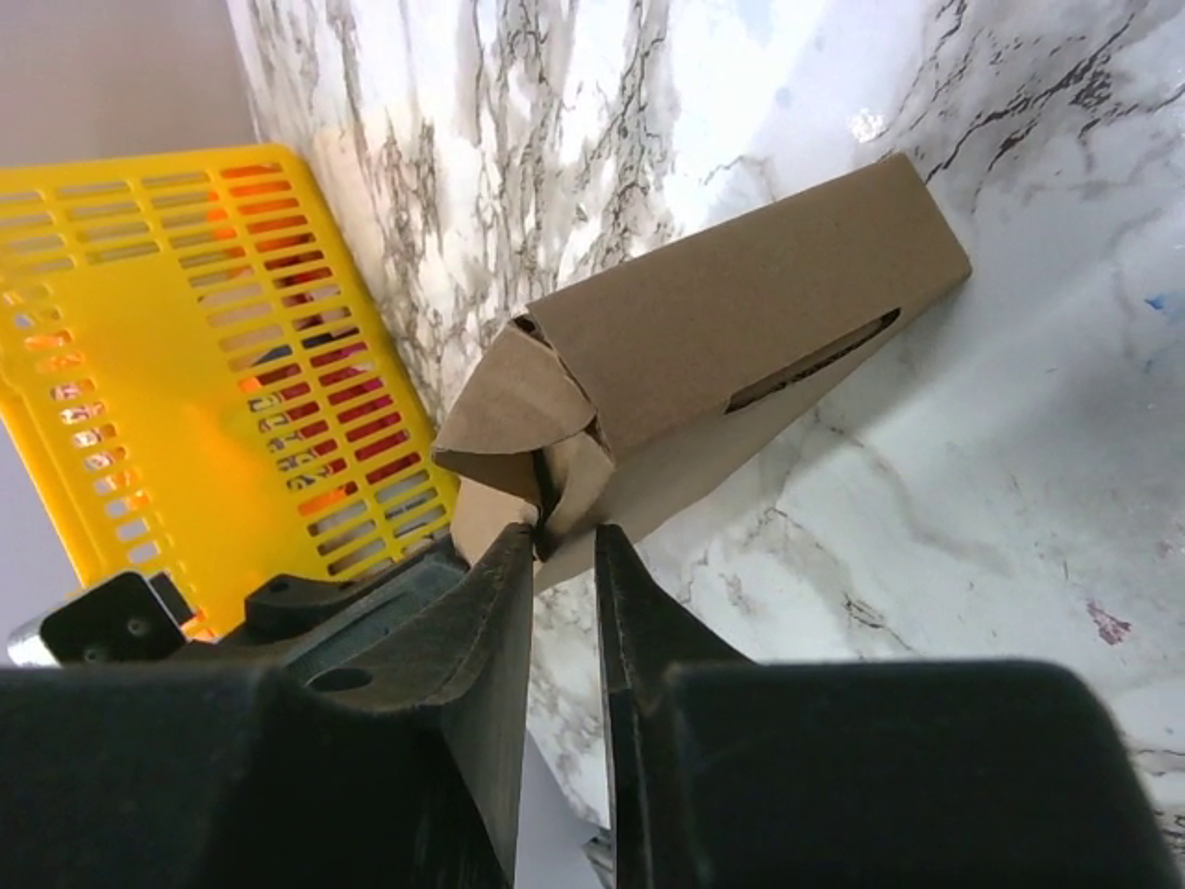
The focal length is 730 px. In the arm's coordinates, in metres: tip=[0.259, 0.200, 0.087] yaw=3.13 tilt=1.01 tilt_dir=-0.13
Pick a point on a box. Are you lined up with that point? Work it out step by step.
Box: pixel (636, 384)
Going straight down, the gripper lands at: (833, 411)
Error right in the picture: about 0.015 m (as if seen from straight overhead; perspective puts the point's pixel left of the landing spot)
Error up in the picture: about 0.049 m
Picture right, in the arm's axes = (cos(yaw), sin(yaw)) = (cos(3.13), sin(3.13)) = (-1.000, 0.012)
Picture up, in the arm's axes = (-sin(yaw), cos(yaw)) = (-0.012, -1.000)
Move = error right * picture right + error up * picture up = 0.015 * (-1.000, 0.012) + 0.049 * (-0.012, -1.000) = (-0.016, -0.049) m
New position = tip + move = (0.259, 0.200) + (-0.016, -0.049) = (0.243, 0.151) m
Distance to move = sqrt((-0.016)^2 + (-0.049)^2) = 0.052 m
Lined up (within 0.02 m)? 0.052 >= 0.02, so no
